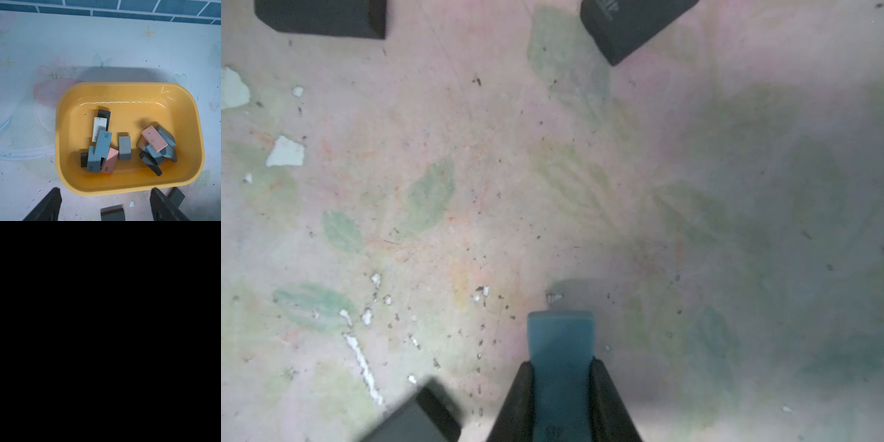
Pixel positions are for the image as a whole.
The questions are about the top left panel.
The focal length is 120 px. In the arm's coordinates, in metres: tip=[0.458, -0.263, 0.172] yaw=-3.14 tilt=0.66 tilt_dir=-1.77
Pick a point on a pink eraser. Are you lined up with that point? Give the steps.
Pink eraser: at (154, 141)
Going straight down, the gripper lands at: (95, 159)
Error right in the image ≈ 0.107 m
Error up in the image ≈ 0.028 m
Image right, in the arm's axes = (cos(yaw), sin(yaw)) = (cos(-3.14), sin(-3.14)) = (-1.000, -0.002)
Image up, in the arm's axes = (-sin(yaw), cos(yaw)) = (0.002, -1.000)
Move = error right * image right + error up * image up = 0.107 * (-1.000, -0.002) + 0.028 * (0.002, -1.000) = (-0.107, -0.028) m
Target = tip + move = (0.458, -0.263) + (-0.107, -0.028) = (0.351, -0.291) m
Distance to move = sqrt((-0.107)^2 + (-0.028)^2) = 0.111 m
Lined up (within 0.02 m)? 0.111 >= 0.02, so no
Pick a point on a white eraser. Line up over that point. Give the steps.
White eraser: at (99, 128)
Going straight down, the gripper lands at: (95, 159)
Error right in the image ≈ 0.006 m
Error up in the image ≈ 0.052 m
Image right, in the arm's axes = (cos(yaw), sin(yaw)) = (cos(-3.14), sin(-3.14)) = (-1.000, -0.002)
Image up, in the arm's axes = (-sin(yaw), cos(yaw)) = (0.002, -1.000)
Move = error right * image right + error up * image up = 0.006 * (-1.000, -0.002) + 0.052 * (0.002, -1.000) = (-0.006, -0.052) m
Target = tip + move = (0.458, -0.263) + (-0.006, -0.052) = (0.452, -0.315) m
Distance to move = sqrt((-0.006)^2 + (-0.052)^2) = 0.052 m
Lined up to begin with (within 0.02 m)? 0.052 >= 0.02, so no
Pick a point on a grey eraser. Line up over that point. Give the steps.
Grey eraser: at (124, 148)
Going straight down, the gripper lands at: (95, 159)
Error right in the image ≈ 0.058 m
Error up in the image ≈ 0.016 m
Image right, in the arm's axes = (cos(yaw), sin(yaw)) = (cos(-3.14), sin(-3.14)) = (-1.000, -0.002)
Image up, in the arm's axes = (-sin(yaw), cos(yaw)) = (0.002, -1.000)
Move = error right * image right + error up * image up = 0.058 * (-1.000, -0.002) + 0.016 * (0.002, -1.000) = (-0.058, -0.016) m
Target = tip + move = (0.458, -0.263) + (-0.058, -0.016) = (0.400, -0.279) m
Distance to move = sqrt((-0.058)^2 + (-0.016)^2) = 0.060 m
Lined up to begin with (within 0.02 m)? 0.060 >= 0.02, so no
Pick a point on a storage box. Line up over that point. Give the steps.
Storage box: at (198, 133)
Going straight down, the gripper lands at: (95, 159)
Error right in the image ≈ 0.175 m
Error up in the image ≈ 0.041 m
Image right, in the arm's axes = (cos(yaw), sin(yaw)) = (cos(-3.14), sin(-3.14)) = (-1.000, -0.002)
Image up, in the arm's axes = (-sin(yaw), cos(yaw)) = (0.002, -1.000)
Move = error right * image right + error up * image up = 0.175 * (-1.000, -0.002) + 0.041 * (0.002, -1.000) = (-0.175, -0.041) m
Target = tip + move = (0.458, -0.263) + (-0.175, -0.041) = (0.283, -0.304) m
Distance to move = sqrt((-0.175)^2 + (-0.041)^2) = 0.180 m
Lined up to begin with (within 0.02 m)? 0.180 >= 0.02, so no
